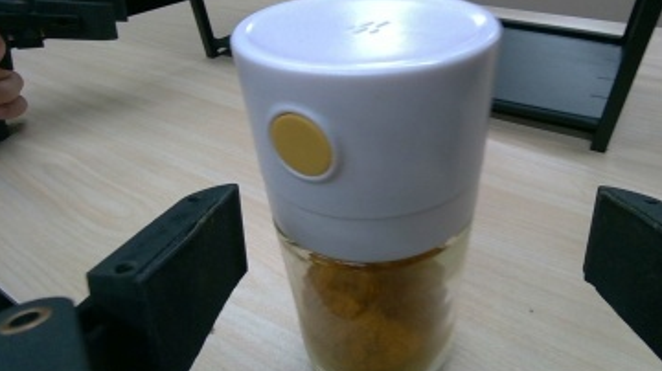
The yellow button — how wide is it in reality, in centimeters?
Probably around 1.6 centimetres.
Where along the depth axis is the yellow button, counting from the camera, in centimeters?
Somewhere near 8.9 centimetres.
